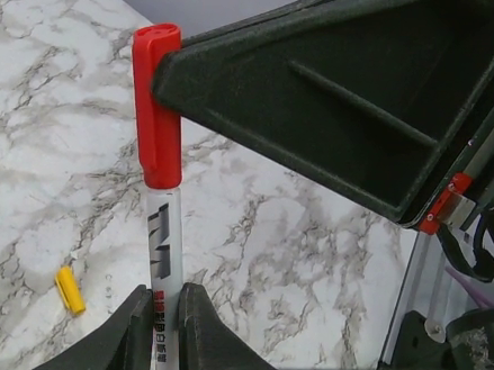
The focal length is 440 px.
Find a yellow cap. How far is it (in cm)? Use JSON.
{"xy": [65, 281], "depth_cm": 37.3}
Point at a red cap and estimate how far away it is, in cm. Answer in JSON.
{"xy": [158, 124], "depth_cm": 11.4}
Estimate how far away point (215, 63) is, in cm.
10.8
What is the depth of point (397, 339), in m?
0.496
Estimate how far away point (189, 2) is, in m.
0.635
